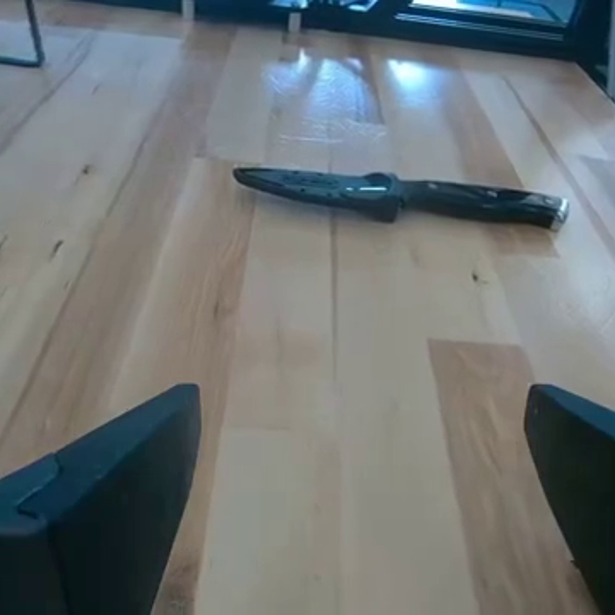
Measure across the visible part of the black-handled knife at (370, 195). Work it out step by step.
Physical size ≈ 19.7 cm
Endpoints: (237, 179), (564, 219)
Apparent size = √((564 - 237)² + (219 - 179)²) = 329 px
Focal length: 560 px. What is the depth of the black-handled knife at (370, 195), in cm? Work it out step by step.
Distance = focal length × physical size / apparent size = 560 × 19.7 / 329 = 33.5 cm
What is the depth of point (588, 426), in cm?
8.6
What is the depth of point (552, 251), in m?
0.321
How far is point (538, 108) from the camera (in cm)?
48.4
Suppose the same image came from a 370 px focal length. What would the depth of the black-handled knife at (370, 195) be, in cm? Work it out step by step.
Distance = focal length × physical size / apparent size = 370 × 19.7 / 329 = 22.2 cm
